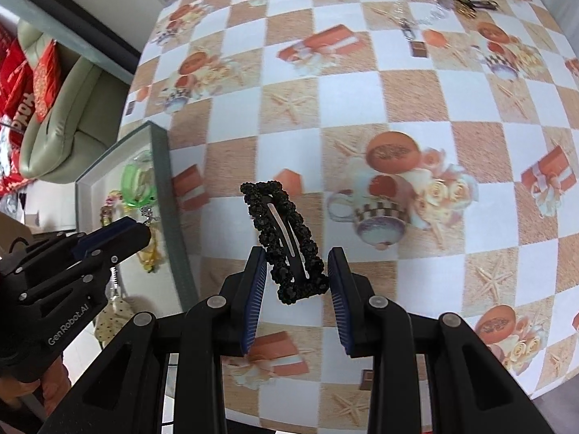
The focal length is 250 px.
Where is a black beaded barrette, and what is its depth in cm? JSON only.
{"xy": [283, 253], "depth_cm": 13.0}
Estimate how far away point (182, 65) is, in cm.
32.3
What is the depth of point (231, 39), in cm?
30.5
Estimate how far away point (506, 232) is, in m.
0.18
